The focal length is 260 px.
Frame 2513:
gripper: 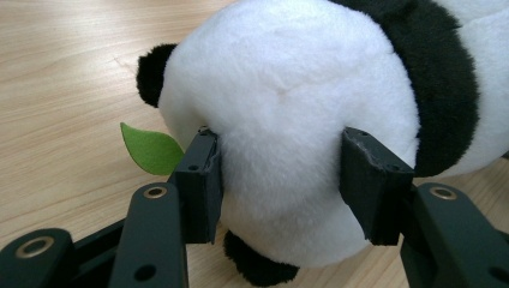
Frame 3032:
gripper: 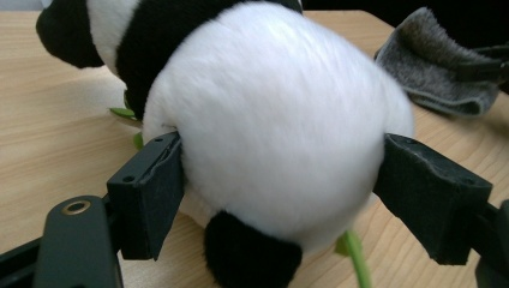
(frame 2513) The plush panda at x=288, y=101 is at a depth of 8.7 centimetres.
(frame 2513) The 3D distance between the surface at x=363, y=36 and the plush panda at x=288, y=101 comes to 3.9 centimetres.
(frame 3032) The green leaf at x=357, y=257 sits 17.1 centimetres from the camera.
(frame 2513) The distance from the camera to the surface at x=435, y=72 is 10.2 centimetres.
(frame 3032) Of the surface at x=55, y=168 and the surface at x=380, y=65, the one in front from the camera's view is the surface at x=55, y=168.
